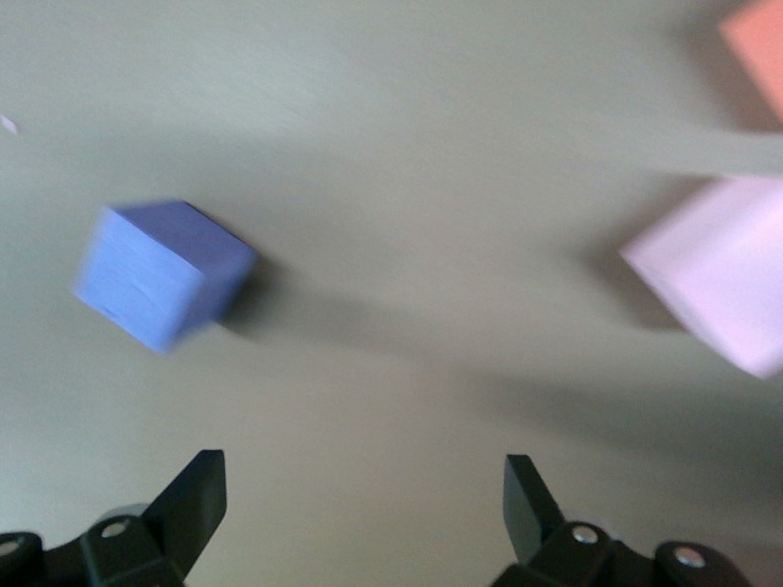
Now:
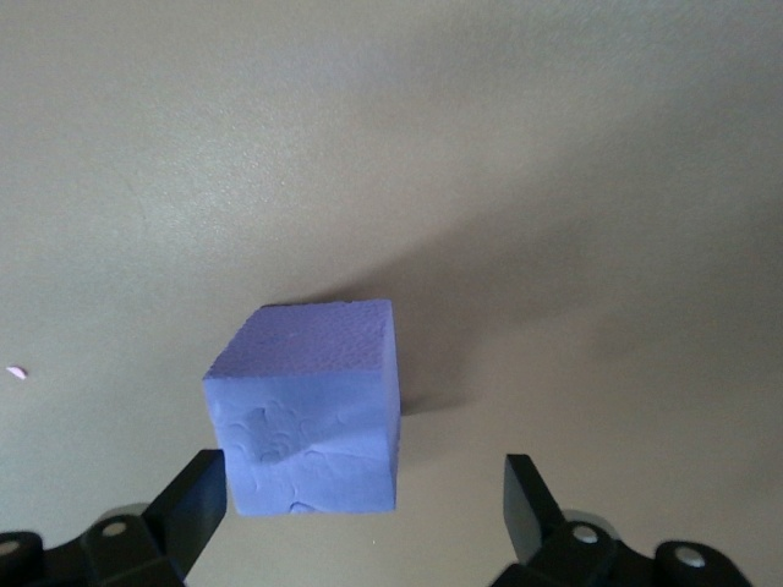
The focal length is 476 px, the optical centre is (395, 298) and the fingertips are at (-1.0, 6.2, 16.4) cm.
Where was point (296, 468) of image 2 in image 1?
[120, 289]
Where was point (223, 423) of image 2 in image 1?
[100, 237]
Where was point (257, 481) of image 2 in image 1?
[93, 278]
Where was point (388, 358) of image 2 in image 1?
[219, 276]
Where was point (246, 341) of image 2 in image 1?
[153, 210]
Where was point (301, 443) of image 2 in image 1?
[133, 278]
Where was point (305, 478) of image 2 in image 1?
[121, 297]
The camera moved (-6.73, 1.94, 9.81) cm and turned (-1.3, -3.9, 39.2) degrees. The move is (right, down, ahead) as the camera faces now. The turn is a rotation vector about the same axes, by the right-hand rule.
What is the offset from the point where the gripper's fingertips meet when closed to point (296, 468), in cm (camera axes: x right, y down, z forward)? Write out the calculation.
Match in image 1: (120, 289)
Lens distortion: small
With the camera's turn undone = (120, 289) rotated by (1.3, 3.9, -39.2) degrees = (210, 438)
Disparity in x = 210 − 296 = -86 px
Pixels from centre = 210 − 395 = -185 px
Depth = (focal length × move right − pixels from centre × move ahead) ÷ disparity = (476 × (-6.73) − (-185) × 9.81) ÷ (-86) = (-3203.48 − (-1814.85)) ÷ (-86) = -1388.63 ÷ (-86) = 16.1 cm
Right of the camera = (x − centre x) × depth ÷ focal length = (296 − 395) × 16.1 ÷ 476 = -3.3 cm
Down from the camera = (y − centre y) × depth ÷ focal length = (468 − 298) × 16.1 ÷ 476 = 5.8 cm
Offset = (right, down, depth) − fingertips = (-3.3, 5.8, 16.1) − (-1.0, 6.2, 16.4) = (-2.3, -0.4, -0.3) cm
Would closing now pinch that exact spot? maybe
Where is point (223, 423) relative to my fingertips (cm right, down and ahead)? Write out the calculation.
Match in image 1: (100, 237)
Lens distortion: small
With the camera's turn undone = (100, 237) rotated by (1.3, 3.9, -39.2) degrees = (164, 411)
Disparity in x = 164 − 223 = -59 px
Pixels from centre = 164 − 395 = -231 px
Depth = (focal length × move right − pixels from centre × move ahead) ÷ disparity = (476 × (-6.73) − (-231) × 9.81) ÷ (-59) = (-3203.48 − (-2266.11)) ÷ (-59) = -937.37 ÷ (-59) = 15.9 cm
Right of the camera = (x − centre x) × depth ÷ focal length = (223 − 395) × 15.9 ÷ 476 = -5.7 cm
Down from the camera = (y − centre y) × depth ÷ focal length = (423 − 298) × 15.9 ÷ 476 = 4.2 cm
Offset = (right, down, depth) − fingertips = (-5.7, 4.2, 15.9) − (-1.0, 6.2, 16.4) = (-4.7, -2.0, -0.5) cm
Would closing now pinch that exact spot? no
